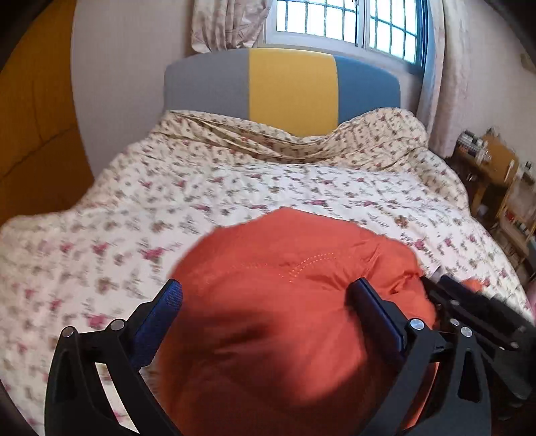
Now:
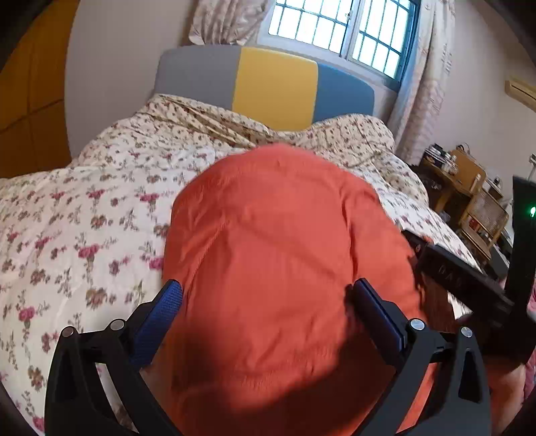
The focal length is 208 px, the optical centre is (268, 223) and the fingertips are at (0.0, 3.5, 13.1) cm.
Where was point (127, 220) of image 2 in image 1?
[131, 285]
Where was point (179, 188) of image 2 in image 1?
[186, 240]
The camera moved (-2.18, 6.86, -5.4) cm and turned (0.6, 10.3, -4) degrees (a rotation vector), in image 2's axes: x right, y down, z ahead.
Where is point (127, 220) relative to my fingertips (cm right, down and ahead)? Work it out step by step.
Same point in image 1: (131, 285)
Lens distortion: too large to triangulate
Depth ≈ 22.7 cm
Right of the camera ≈ -18.5 cm
Down from the camera ≈ -0.5 cm
Offset = (right, down, depth) - fingertips = (-18.5, -0.5, 22.7) - (0.0, 3.5, 13.1) = (-18.5, -4.0, 9.6) cm
Between the fingers? no
